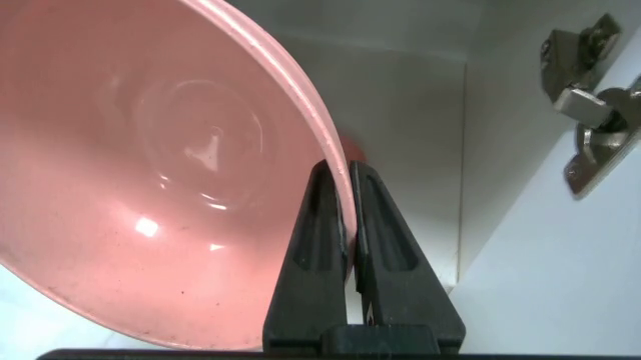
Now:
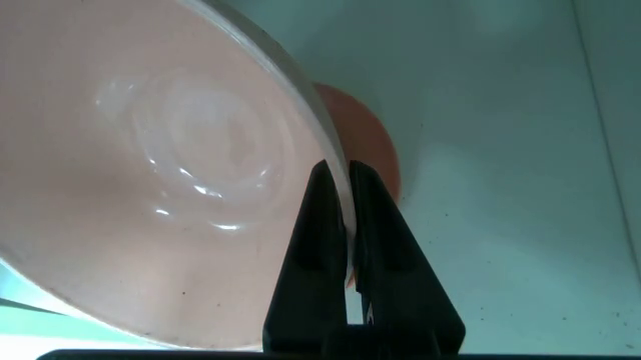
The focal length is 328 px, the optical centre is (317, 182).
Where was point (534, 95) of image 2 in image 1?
[436, 159]
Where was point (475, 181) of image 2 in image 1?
[399, 189]
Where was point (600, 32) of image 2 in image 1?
[467, 136]
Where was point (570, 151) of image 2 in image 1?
[445, 184]
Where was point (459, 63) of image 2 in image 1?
[403, 138]
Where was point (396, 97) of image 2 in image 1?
[369, 148]
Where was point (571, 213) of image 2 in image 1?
[438, 207]
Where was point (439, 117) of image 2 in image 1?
[388, 160]
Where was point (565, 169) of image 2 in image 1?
[441, 191]
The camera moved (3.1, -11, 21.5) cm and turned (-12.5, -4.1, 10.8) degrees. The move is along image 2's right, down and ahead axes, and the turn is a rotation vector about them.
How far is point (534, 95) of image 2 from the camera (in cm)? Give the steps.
Match in image 1: (436, 159)
Lens distortion: small
Corrected for the turn = (436, 159) rotated by (12.5, 4.1, -10.8) degrees = (456, 57)
Parallax in x = 456 - 534 = -78 px
Pixels from centre = 456 - 317 = 139 px
Depth = (focal length · move right - pixels from centre · move ahead) / parallax = (328 · 3.1 - 139 · 21.5) / (-78) = (1016.8 - 2988.5) / (-78) = -1971.7 / (-78) = 25.3 cm
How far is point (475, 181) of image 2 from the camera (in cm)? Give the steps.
Match in image 1: (399, 189)
Lens distortion: small
Corrected for the turn = (399, 189) rotated by (12.5, 4.1, -10.8) degrees = (420, 98)
Parallax in y = 98 - 181 = -83 px
Pixels from centre = 98 - 182 = -84 px
Depth = (focal length · move down - pixels from centre · move ahead) / parallax = (328 · (-11) - (-84) · 21.5) / (-83) = (-3608 - (-1806)) / (-83) = -1802 / (-83) = 21.7 cm
